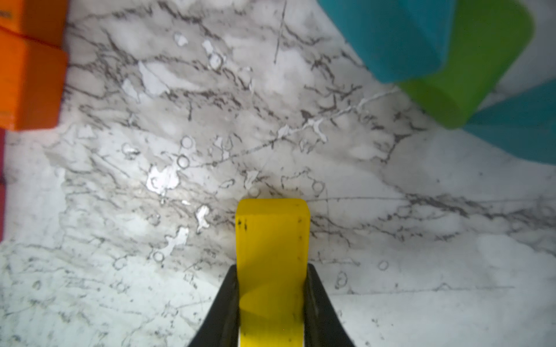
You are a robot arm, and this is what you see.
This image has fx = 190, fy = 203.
Which one is farther, camera-wise: pixel (306, 126) or pixel (501, 286)? Reply in plain English.
Pixel (501, 286) lies farther out.

What's the depth of pixel (309, 138) in this frame? Reply in plain English.
About 82 mm.

Along the viewing direction, how far away is pixel (399, 189)? Reply in plain English.
I'd estimate 89 mm.

Depth of pixel (294, 306) from the viewer? Reply in plain English.
That's 81 mm.

What's the z-distance of pixel (166, 40) from the camera? Reply in plain English.
It's 72 mm away.

Camera distance of pixel (42, 208)? Reply in plain English.
Looks like 86 mm.

Pixel (294, 306) and pixel (309, 138): distance? Reply in plain English.
Somewhere around 66 mm.

